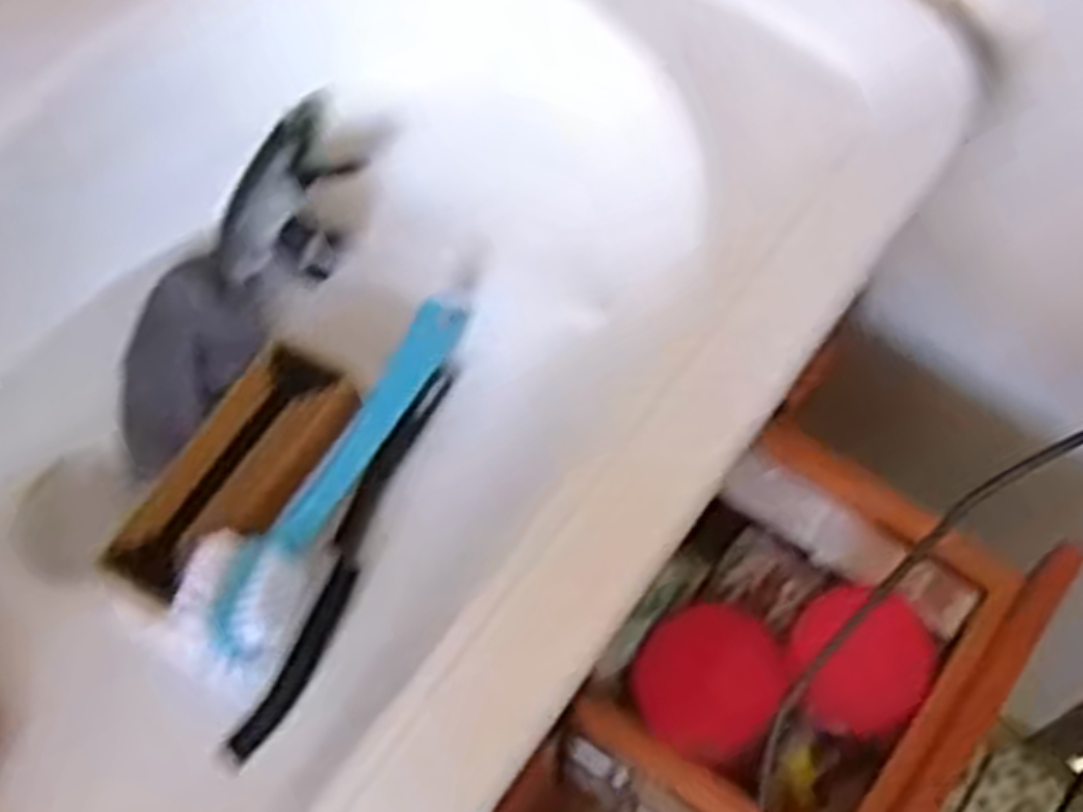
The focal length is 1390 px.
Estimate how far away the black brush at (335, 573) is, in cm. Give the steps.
Edges: (440, 371), (240, 766)
True size parallel to the image plane ≈ 20.7 cm
Size in the image = √((440 − 240)² + (766 − 371)²) = 443 px
Depth = focal length × true size ÷ size in the image = 1390 × 20.7 ÷ 443 = 65.0 cm
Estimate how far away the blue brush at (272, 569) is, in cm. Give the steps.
Edges: (450, 292), (226, 684)
True size parallel to the image plane ≈ 21.1 cm
Size in the image = √((450 − 226)² + (684 − 292)²) = 451 px
Depth = focal length × true size ÷ size in the image = 1390 × 21.1 ÷ 451 = 65.0 cm
